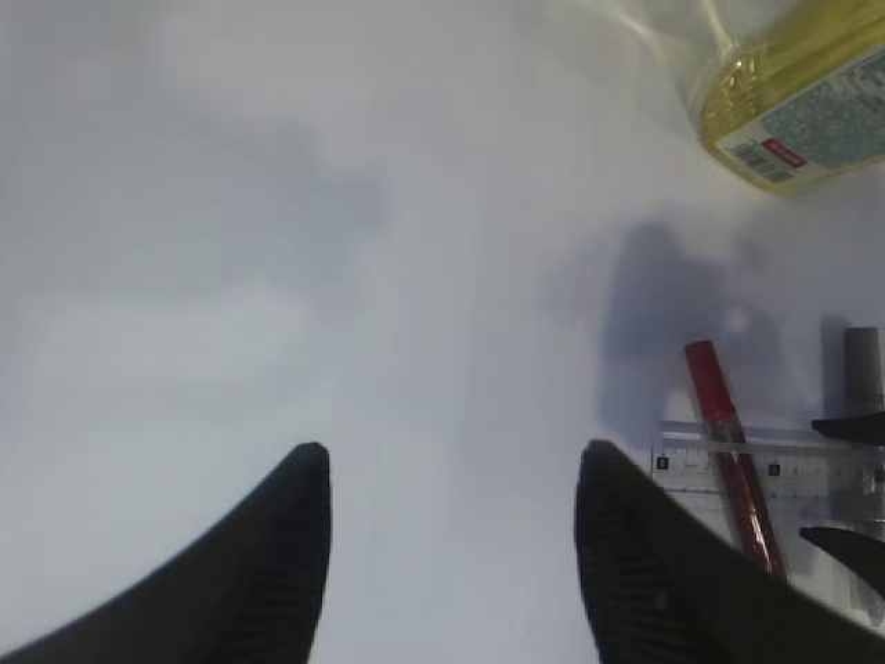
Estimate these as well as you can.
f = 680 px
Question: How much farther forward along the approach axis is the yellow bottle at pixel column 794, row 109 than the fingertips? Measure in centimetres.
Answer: 15.7 cm.

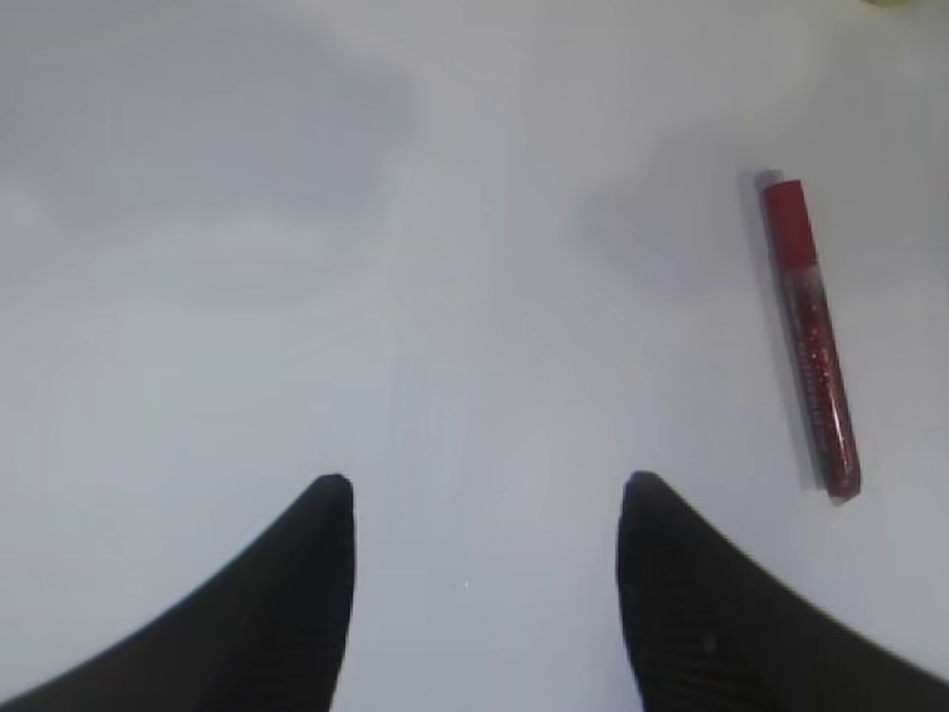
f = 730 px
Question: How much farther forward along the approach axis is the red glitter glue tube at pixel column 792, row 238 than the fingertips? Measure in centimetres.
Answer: 16.4 cm.

